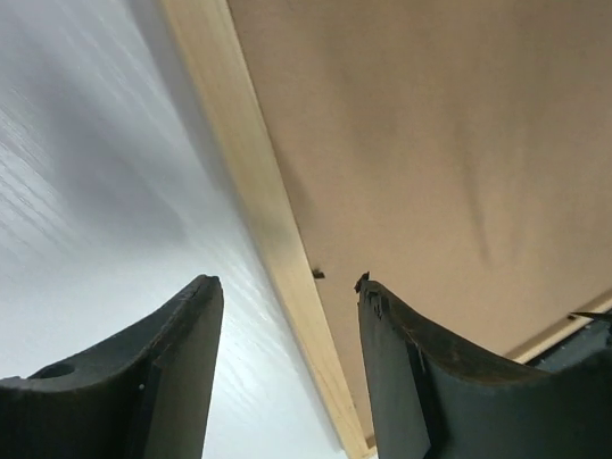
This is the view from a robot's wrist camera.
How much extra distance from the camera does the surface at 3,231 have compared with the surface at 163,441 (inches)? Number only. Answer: 1.8
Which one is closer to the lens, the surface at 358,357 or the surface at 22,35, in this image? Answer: surface at 22,35
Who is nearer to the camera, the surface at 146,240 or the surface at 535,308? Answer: surface at 146,240
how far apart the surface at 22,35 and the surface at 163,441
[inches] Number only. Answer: 3.9
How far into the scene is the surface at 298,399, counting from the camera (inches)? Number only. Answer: 10.0
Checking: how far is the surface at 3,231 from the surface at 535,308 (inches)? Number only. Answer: 12.4
